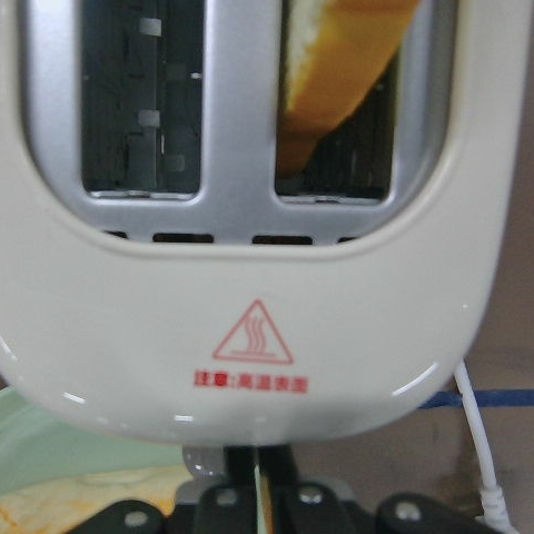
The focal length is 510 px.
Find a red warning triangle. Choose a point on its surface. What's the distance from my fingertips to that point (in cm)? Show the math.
Where the fingertips would meet: pixel (252, 457), depth ≈ 16.0 cm
Red warning triangle: pixel (254, 339), depth ≈ 11.4 cm
Ahead = object depth - fingertip depth = 11.4 - 16.0 = -4.6 cm
Right of the fingertips ≈ -0.3 cm
Down from the fingertips ≈ -4.3 cm
Total distance = √(ahead² + right² + down²) = √((-4.6)² + (-0.3)² + (-4.3)²) = 6.3 cm
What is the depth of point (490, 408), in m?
0.288
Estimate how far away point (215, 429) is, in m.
0.118
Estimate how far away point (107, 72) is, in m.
0.124
